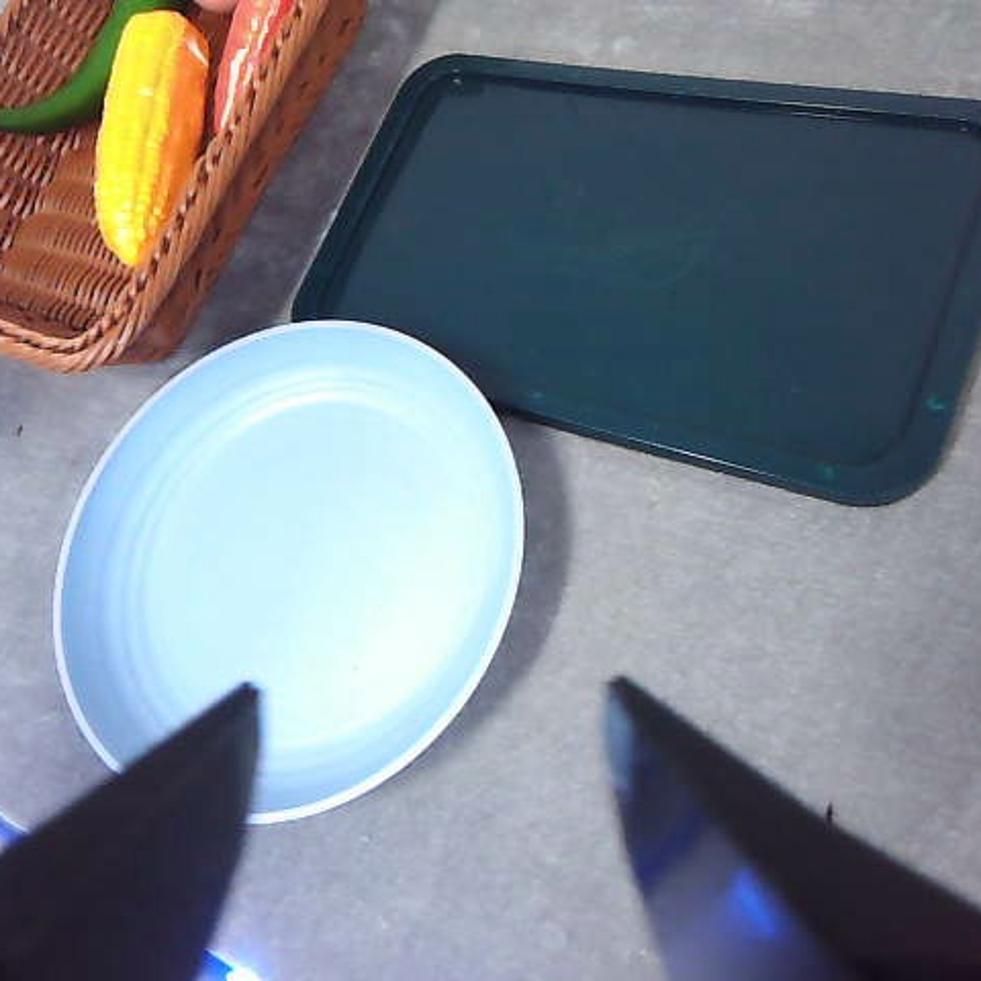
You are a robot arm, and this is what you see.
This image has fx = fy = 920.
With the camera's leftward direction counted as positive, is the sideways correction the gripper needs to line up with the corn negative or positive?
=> positive
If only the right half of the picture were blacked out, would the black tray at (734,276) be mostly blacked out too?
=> yes
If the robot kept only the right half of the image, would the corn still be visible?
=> no
